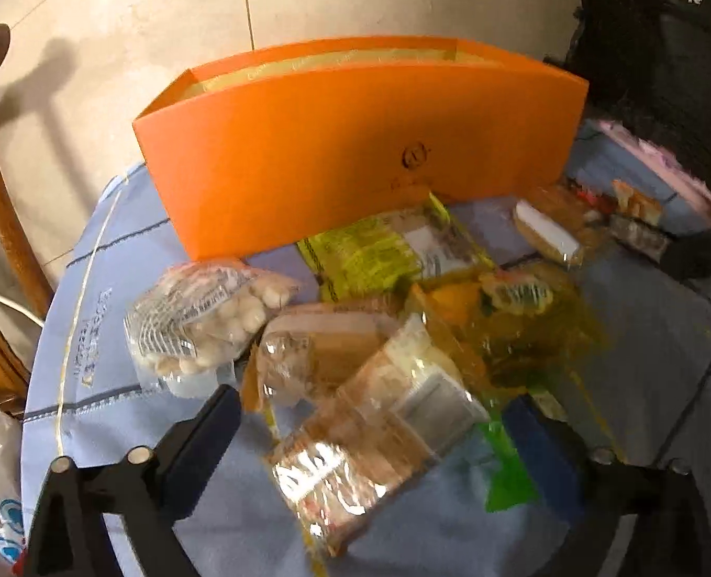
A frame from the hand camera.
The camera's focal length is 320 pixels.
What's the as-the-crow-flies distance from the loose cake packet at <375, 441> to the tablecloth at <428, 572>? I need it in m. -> 0.072
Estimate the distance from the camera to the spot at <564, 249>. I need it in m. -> 0.175
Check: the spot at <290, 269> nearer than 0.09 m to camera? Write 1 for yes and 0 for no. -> 0
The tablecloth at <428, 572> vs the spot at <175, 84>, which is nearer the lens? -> tablecloth at <428, 572>
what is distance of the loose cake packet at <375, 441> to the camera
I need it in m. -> 0.093
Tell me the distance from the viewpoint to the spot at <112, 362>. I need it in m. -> 0.162
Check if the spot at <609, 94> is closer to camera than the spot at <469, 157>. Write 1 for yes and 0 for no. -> 0
